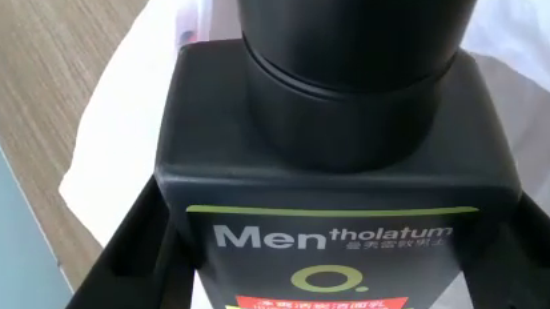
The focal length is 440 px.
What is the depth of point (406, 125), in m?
0.074
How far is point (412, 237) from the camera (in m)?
0.090
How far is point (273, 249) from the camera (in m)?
0.094
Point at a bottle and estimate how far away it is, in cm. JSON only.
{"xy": [334, 172], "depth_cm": 7.8}
